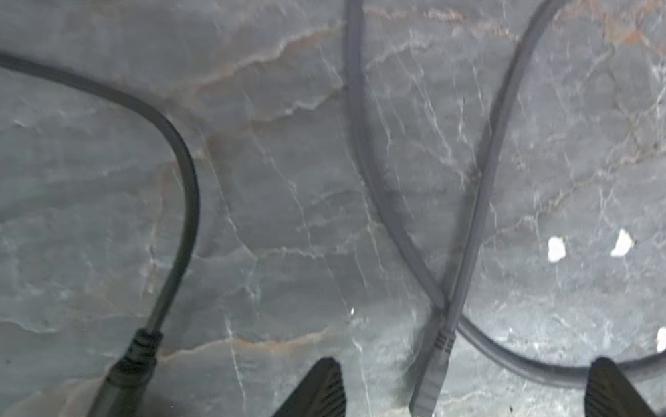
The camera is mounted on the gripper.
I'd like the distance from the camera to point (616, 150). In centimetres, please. 16.2
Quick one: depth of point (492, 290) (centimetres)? 16.8
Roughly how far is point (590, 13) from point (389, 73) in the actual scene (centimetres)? 8.9
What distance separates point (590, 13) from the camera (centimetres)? 15.9
